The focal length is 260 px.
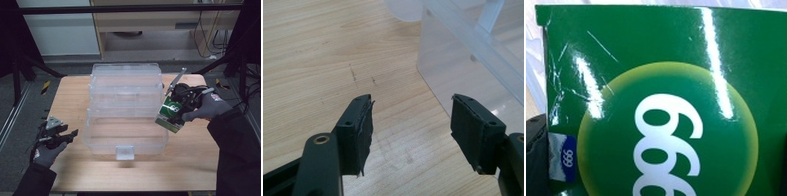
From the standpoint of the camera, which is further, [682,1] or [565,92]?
[682,1]

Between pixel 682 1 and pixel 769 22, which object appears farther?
pixel 682 1

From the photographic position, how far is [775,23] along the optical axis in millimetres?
77

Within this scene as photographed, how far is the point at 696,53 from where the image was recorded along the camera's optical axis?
0.08 m

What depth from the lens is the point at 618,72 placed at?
0.249 ft

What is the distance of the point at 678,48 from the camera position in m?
0.08

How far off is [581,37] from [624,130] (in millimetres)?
30

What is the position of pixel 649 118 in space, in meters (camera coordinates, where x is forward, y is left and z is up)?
(0.078, 0.002, -0.006)

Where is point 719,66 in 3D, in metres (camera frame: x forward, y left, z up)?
(0.077, -0.018, 0.009)

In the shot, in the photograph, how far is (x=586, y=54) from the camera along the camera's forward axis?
2.95 inches

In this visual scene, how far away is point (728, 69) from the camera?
0.08 metres

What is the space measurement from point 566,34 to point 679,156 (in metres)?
0.05

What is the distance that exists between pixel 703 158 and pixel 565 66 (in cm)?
4.9

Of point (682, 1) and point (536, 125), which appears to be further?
point (682, 1)

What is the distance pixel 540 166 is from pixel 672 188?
40mm

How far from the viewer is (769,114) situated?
8.1 centimetres

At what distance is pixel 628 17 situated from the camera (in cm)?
7.4

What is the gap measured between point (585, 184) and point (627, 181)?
13 millimetres

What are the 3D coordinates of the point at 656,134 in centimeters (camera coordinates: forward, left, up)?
(7.8, 0.0, -1.1)

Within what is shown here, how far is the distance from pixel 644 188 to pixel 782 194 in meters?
0.04

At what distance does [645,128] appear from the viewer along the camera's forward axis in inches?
3.07
